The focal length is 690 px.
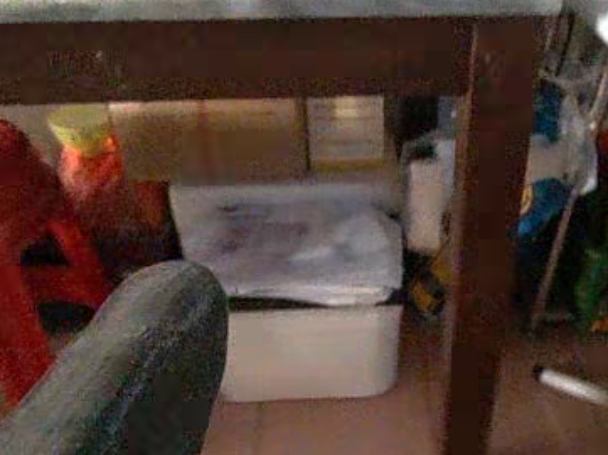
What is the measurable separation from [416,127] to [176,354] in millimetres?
1201

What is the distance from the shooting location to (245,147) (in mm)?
1153

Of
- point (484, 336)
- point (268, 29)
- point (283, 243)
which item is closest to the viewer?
point (268, 29)

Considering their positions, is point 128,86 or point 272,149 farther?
point 272,149

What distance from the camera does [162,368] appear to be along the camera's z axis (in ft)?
0.252

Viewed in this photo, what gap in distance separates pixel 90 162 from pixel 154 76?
643 mm

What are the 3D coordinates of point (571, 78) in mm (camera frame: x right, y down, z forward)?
(390, -218, 961)

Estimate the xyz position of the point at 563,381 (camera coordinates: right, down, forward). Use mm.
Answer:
(405, 242, 1011)

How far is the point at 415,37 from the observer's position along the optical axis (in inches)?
22.45

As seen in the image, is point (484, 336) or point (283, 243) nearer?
point (484, 336)

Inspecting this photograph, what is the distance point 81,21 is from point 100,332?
1.738ft

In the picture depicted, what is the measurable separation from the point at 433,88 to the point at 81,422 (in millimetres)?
572

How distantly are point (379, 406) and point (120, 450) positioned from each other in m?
1.095

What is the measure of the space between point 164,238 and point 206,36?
2.408 feet

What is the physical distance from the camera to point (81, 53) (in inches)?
23.75

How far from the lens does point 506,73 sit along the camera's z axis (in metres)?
0.582

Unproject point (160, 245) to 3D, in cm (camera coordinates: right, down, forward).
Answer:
(-25.4, 3.4, 128.1)

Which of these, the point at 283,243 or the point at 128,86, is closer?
the point at 128,86

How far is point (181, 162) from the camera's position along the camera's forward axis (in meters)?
1.177

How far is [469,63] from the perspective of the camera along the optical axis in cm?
58.4

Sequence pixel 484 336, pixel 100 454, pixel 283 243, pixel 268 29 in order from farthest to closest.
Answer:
pixel 283 243, pixel 484 336, pixel 268 29, pixel 100 454

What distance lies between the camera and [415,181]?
108.0cm

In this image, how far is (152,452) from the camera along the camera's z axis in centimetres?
7.4
